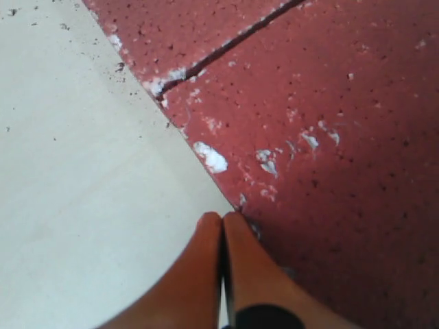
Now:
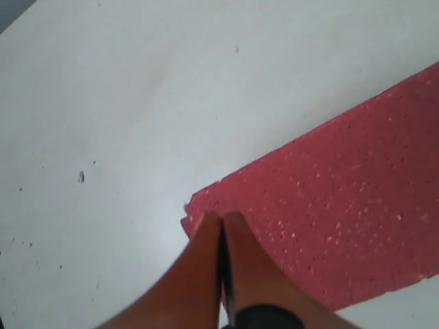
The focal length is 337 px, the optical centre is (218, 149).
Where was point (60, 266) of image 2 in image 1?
out of view
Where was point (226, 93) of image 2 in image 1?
out of view
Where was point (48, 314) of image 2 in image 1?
out of view
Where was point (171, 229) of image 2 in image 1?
out of view
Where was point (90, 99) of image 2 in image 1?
out of view
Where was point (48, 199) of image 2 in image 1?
out of view
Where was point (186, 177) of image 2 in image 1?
out of view
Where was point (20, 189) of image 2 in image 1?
out of view
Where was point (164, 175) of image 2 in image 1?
out of view
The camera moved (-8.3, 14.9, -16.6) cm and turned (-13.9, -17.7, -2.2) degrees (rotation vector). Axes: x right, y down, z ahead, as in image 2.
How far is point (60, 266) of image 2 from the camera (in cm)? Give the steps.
Same point in image 1: out of view, so can't triangulate
Depth ~ 45.8 cm
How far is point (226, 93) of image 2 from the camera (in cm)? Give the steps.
Same point in image 1: out of view, so can't triangulate
Depth ~ 37.7 cm
